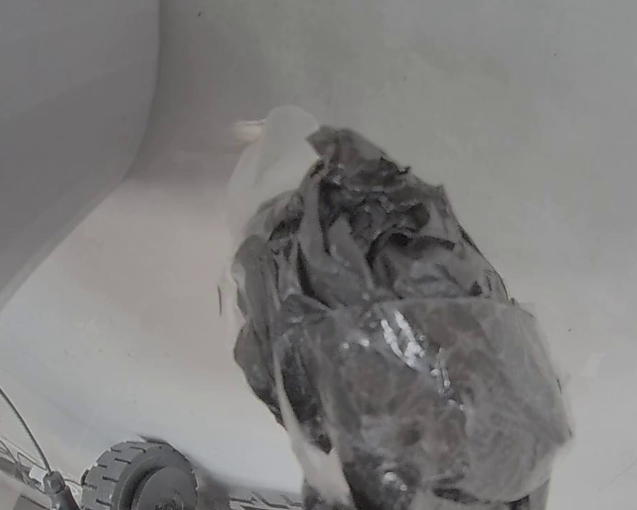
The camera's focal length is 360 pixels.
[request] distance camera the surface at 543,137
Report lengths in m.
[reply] 0.122
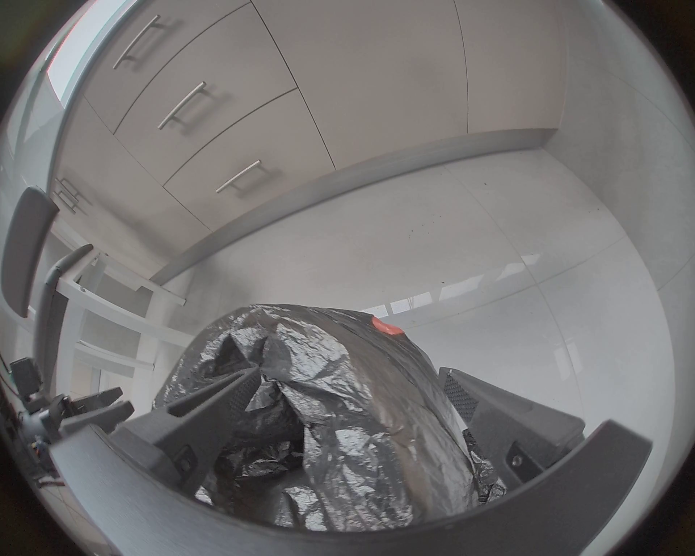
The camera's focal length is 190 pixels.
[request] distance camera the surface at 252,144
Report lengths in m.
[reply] 0.361
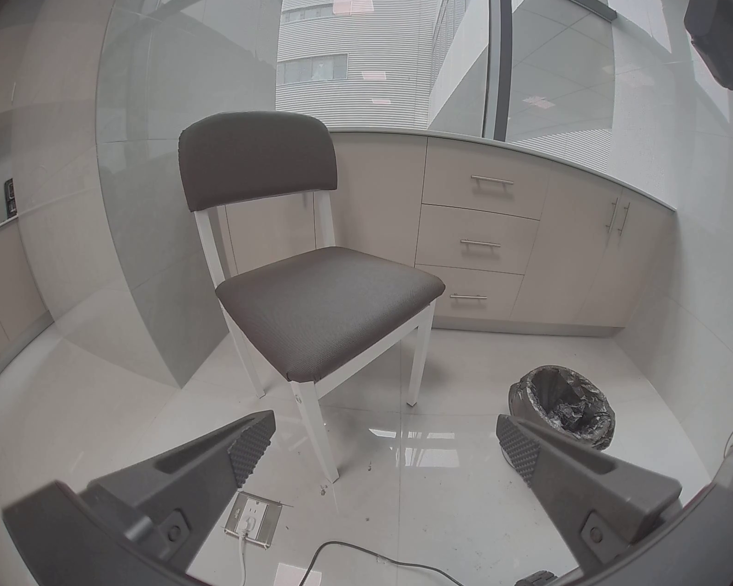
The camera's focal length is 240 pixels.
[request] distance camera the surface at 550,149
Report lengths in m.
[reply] 0.971
